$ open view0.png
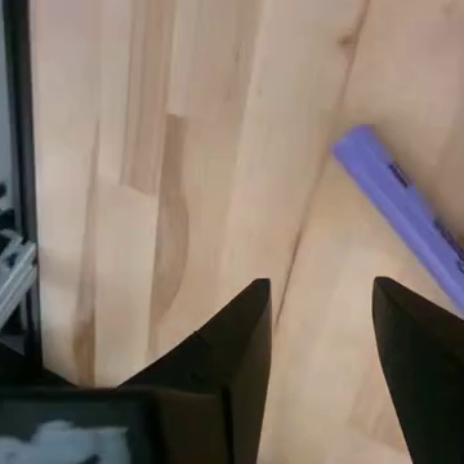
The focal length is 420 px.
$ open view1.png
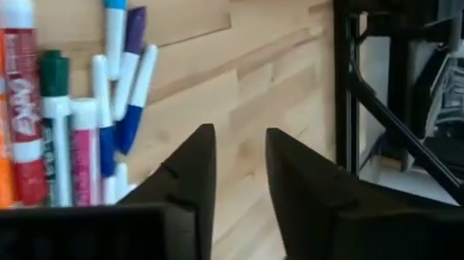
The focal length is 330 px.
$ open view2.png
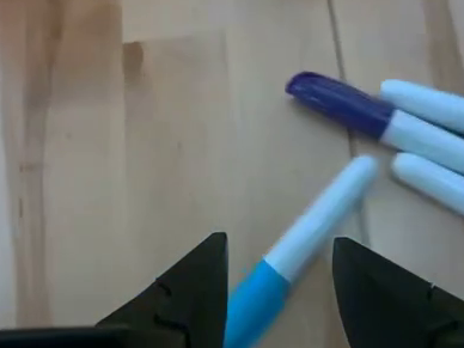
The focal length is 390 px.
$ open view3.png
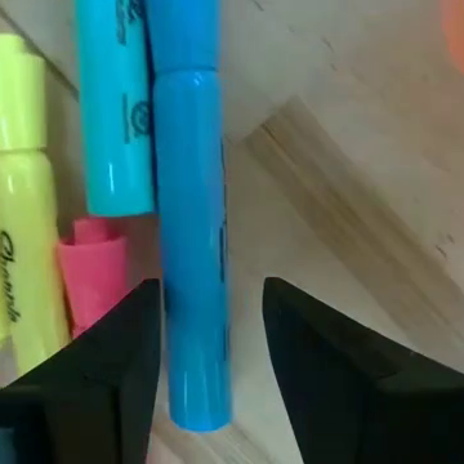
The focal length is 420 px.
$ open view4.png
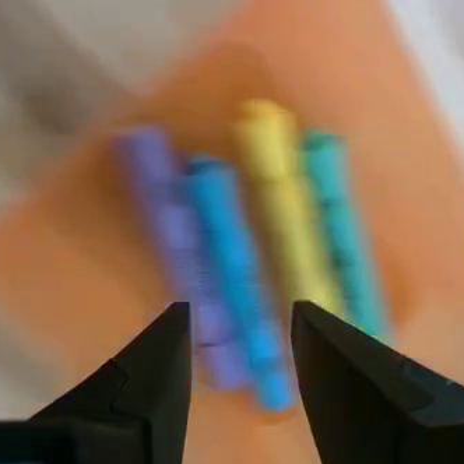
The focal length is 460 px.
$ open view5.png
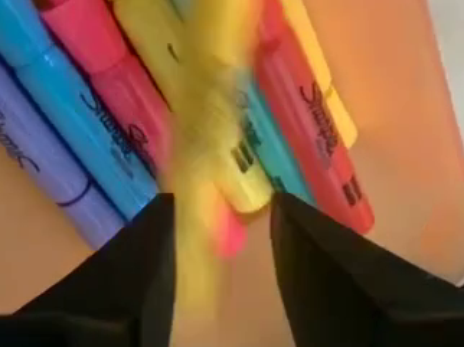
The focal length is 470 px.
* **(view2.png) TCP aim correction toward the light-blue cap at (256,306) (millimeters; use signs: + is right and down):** (-8, 26)
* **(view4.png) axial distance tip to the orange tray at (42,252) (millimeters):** 76
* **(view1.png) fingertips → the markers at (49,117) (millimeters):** 138
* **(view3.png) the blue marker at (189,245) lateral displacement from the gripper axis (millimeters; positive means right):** -8
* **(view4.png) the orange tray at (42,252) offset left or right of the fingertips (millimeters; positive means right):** -78
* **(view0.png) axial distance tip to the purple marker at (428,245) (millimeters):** 67
